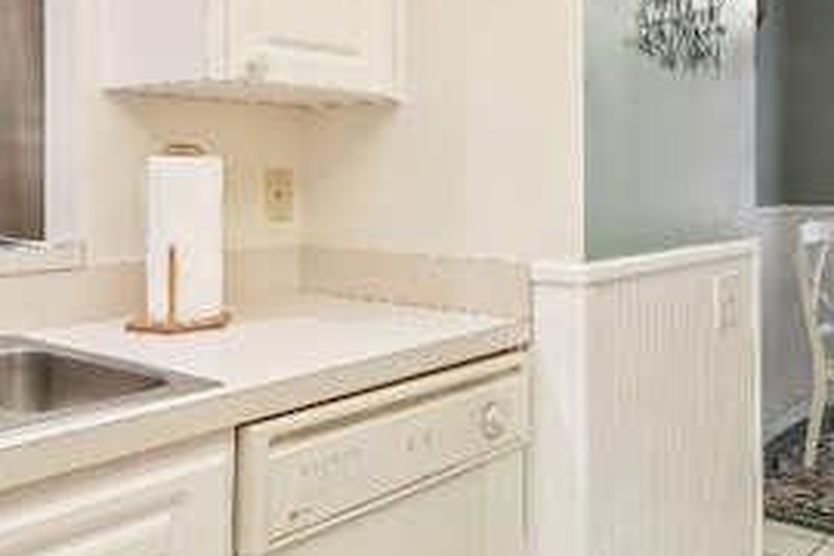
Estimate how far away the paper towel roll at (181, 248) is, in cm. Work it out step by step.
Endpoints: (184, 152), (185, 326)
True span ≈ 31.8 cm
Span in the image = √((185 - 184)² + (326 - 152)²) = 174 px
Focal length ≈ 870 px
Depth = focal length · true span / span in the image = 870 · 31.8 / 174 = 159.0 cm
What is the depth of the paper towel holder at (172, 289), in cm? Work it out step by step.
Endpoints: (128, 321), (229, 320)
True span ≈ 18.2 cm
Span in the image = √((229 - 128)² + (321 - 320)²) = 101 px
Depth = focal length · true span / span in the image = 870 · 18.2 / 101 = 156.8 cm
